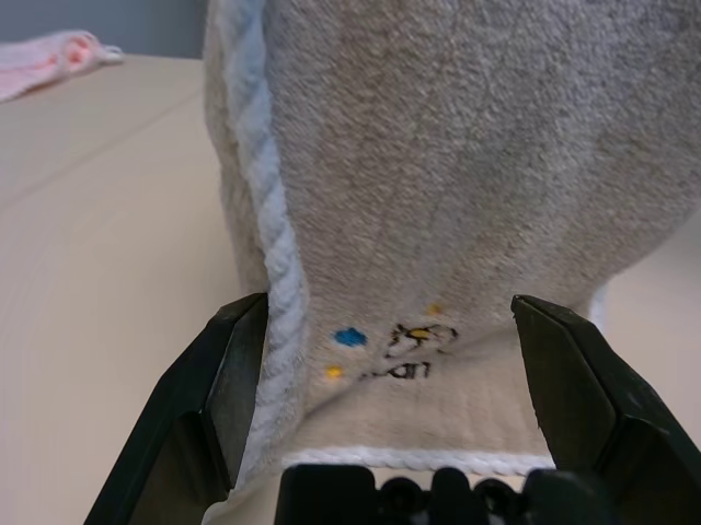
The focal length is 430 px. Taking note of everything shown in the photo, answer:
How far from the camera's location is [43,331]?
24.5cm

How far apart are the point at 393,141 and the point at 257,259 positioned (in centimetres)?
4.7

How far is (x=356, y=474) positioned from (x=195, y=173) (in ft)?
1.21

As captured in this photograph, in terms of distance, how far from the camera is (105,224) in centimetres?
32.5

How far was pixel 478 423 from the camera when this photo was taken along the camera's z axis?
19.4 centimetres

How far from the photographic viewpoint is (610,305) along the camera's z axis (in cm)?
25.3

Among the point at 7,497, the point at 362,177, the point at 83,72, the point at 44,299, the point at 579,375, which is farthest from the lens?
the point at 83,72

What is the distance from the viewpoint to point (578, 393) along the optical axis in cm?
8.4

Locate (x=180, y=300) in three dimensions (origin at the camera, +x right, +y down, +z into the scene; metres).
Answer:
(-0.105, 0.020, 0.262)

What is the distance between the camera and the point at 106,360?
230 mm

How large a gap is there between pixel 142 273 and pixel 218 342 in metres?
0.22

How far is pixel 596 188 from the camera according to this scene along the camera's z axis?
5.36 inches

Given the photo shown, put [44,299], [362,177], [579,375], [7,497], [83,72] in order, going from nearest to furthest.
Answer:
1. [579,375]
2. [362,177]
3. [7,497]
4. [44,299]
5. [83,72]

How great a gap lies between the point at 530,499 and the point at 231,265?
25.1 cm

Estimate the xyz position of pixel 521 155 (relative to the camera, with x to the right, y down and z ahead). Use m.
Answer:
(0.049, -0.032, 0.122)

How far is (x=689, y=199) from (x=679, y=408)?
11.6 centimetres

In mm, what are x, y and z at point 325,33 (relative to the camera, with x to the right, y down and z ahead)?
(-6, -52, 94)

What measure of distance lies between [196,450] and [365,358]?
0.10 m

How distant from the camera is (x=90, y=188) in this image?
1.204ft

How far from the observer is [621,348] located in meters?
0.23

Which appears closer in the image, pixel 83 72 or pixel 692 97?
pixel 692 97

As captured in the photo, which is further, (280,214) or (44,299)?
(44,299)

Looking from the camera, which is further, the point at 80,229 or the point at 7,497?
the point at 80,229
